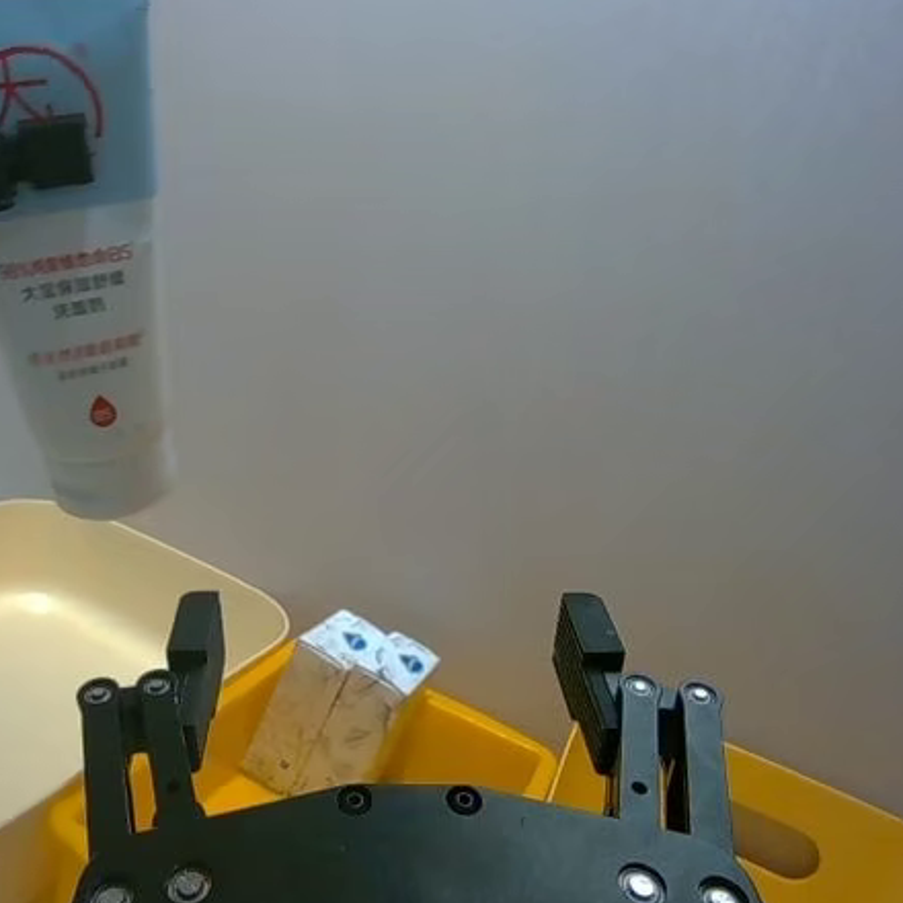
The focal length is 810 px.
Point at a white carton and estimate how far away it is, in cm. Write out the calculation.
Pixel: (345, 643)
Edge pixels: (255, 776), (362, 618)
Size in the image = sqrt((362 - 255)^2 + (776 - 618)^2) = 191 px
Physical size: about 11.3 cm
Distance = focal length * physical size / size in the image = 810 * 11.3 / 191 = 47.9 cm
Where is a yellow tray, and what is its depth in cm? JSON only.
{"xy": [450, 743], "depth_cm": 49.6}
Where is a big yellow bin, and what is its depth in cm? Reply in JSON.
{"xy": [846, 877], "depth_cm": 42.4}
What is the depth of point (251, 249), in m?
0.540
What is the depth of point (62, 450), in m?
0.273
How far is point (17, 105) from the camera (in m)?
0.216
